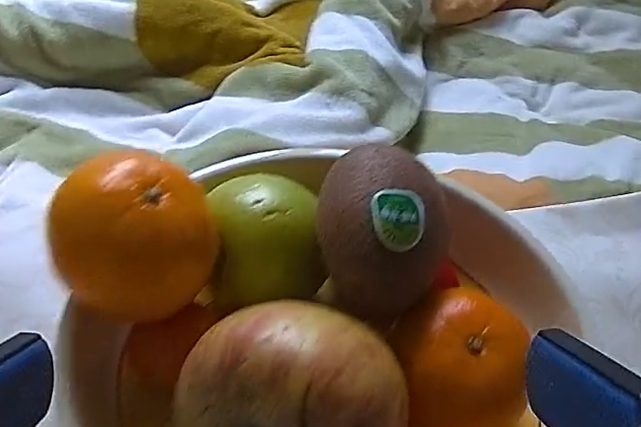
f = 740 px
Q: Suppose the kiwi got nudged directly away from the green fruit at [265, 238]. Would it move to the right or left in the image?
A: Right.
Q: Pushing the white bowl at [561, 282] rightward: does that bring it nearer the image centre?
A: No.
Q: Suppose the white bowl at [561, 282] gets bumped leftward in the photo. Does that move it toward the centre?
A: Yes.
